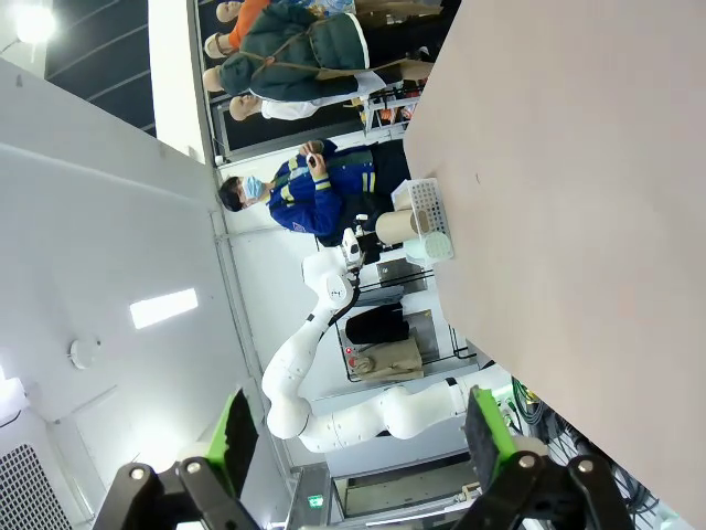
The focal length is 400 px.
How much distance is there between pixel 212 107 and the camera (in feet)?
13.757

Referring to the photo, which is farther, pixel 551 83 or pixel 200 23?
pixel 200 23

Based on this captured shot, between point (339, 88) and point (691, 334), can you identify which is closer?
point (691, 334)

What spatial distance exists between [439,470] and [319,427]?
4466 millimetres

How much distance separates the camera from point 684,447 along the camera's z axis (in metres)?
0.229

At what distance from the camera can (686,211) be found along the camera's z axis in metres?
0.206

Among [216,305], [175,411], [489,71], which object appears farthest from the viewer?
[216,305]

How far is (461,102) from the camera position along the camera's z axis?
0.602 m

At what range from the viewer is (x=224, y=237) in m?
4.174

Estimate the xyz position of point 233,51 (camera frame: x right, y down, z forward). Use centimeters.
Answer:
(-71.6, -128.9, 195.4)

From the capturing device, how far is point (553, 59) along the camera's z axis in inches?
12.37

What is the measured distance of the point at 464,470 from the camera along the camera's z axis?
4.674 meters

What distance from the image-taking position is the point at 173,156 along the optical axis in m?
3.361

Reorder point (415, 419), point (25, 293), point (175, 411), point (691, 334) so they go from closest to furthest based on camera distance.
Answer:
point (691, 334)
point (415, 419)
point (25, 293)
point (175, 411)

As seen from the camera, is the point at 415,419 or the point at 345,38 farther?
the point at 345,38

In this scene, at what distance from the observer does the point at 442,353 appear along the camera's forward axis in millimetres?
4292

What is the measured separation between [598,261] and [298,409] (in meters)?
0.925

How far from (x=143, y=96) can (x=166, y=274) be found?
7.270ft

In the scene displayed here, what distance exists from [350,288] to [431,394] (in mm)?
380

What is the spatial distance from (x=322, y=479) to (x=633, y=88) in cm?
475.5

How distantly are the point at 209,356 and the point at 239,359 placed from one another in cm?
70.1

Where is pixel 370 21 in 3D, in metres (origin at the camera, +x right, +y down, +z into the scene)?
(0.064, -1.415, 1.902)

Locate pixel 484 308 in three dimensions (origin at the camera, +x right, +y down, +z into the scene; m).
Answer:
(0.260, 0.065, 0.793)
